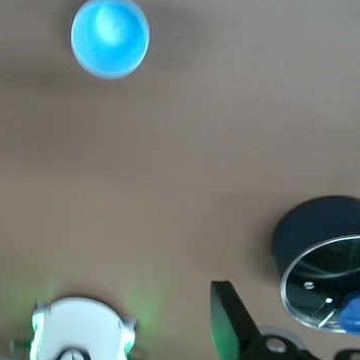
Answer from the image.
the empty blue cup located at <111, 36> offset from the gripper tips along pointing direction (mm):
304
